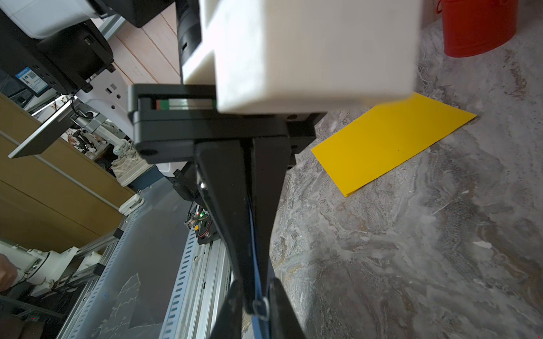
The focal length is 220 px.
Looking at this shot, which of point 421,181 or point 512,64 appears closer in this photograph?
point 421,181

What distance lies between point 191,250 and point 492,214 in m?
0.507

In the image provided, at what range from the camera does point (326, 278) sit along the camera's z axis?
0.983 feet

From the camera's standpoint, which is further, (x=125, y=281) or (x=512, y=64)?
(x=125, y=281)

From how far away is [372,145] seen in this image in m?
0.401

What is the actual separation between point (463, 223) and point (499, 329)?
0.096 meters

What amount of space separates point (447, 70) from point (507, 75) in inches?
3.39

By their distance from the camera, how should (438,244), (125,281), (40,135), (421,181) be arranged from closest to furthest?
(438,244) → (421,181) → (125,281) → (40,135)

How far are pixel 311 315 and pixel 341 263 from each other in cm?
7.3

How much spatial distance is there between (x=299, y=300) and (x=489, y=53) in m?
0.488

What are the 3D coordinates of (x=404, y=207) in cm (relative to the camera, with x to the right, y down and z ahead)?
(17.9, 4.8, 30.5)

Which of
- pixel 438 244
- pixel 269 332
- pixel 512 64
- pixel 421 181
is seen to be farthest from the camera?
pixel 512 64

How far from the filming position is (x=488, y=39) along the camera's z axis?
0.385m

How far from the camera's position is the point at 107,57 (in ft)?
0.959

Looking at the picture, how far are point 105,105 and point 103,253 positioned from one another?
0.694 m

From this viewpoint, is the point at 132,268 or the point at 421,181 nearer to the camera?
the point at 421,181

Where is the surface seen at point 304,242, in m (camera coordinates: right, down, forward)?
(0.051, 0.110, 0.351)

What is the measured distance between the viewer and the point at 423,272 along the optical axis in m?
0.251

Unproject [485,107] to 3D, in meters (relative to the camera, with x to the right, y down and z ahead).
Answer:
(0.308, -0.084, 0.334)

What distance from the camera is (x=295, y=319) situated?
0.235 ft

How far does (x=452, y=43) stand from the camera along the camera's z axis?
0.415 meters

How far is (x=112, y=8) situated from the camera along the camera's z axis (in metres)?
0.143

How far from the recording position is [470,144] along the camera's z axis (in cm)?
31.3
